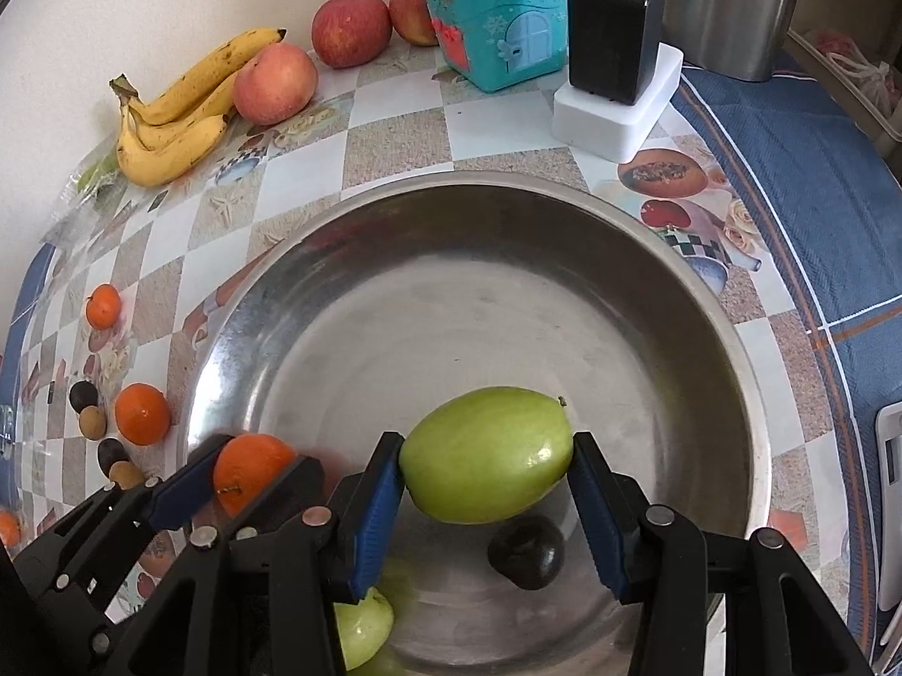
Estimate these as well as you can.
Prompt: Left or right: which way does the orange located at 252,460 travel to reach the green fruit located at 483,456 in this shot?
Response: right

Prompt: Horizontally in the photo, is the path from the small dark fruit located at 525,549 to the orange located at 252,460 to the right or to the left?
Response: left

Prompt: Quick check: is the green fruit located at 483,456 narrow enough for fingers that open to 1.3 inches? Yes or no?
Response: no

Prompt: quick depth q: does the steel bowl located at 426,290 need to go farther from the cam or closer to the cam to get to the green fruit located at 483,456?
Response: closer

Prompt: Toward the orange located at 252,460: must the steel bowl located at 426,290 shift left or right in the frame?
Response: left

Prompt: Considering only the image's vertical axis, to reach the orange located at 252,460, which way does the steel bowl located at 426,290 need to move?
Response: down

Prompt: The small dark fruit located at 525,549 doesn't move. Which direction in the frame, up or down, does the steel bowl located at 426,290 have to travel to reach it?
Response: down

